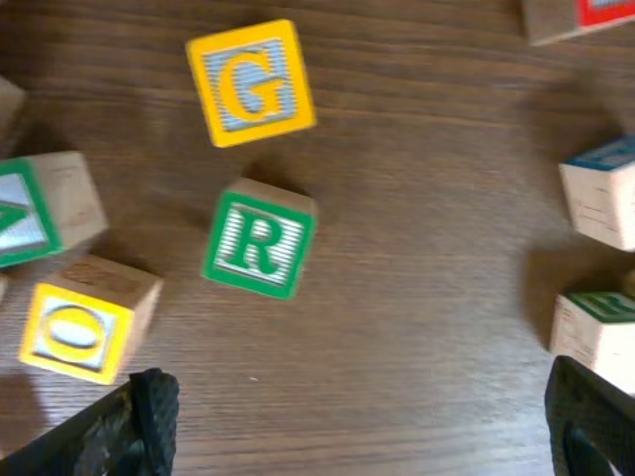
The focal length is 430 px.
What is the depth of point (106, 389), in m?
0.18
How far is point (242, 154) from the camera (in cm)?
15.8
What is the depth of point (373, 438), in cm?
19.6
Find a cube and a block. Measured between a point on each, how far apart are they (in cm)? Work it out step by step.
Cube: pixel (265, 218), depth ≈ 13.4 cm
Block: pixel (248, 66), depth ≈ 12.3 cm
Difference in the image plane ≈ 4.3 cm
Depth difference = 13.4 − 12.3 = 1.1 cm
Straight-line distance = √(difference in the image plane² + depth difference²) = √(4.3² + 1.1²) = 4.4 cm
